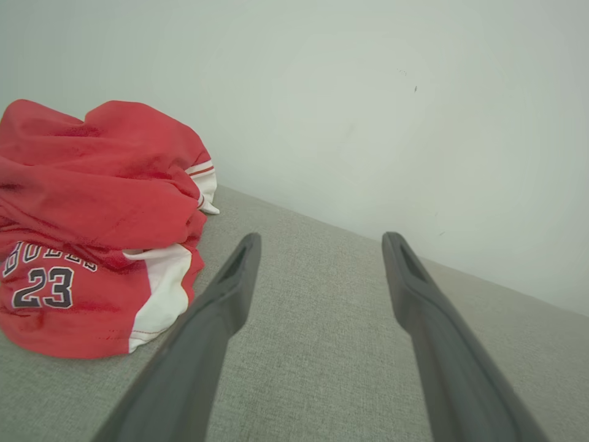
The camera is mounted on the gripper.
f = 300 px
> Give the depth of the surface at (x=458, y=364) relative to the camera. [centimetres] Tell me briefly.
Approximately 5.8 centimeters.
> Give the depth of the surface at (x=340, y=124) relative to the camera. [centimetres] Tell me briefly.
Approximately 58.3 centimeters.
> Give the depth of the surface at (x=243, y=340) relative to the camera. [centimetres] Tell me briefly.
Approximately 24.0 centimeters.
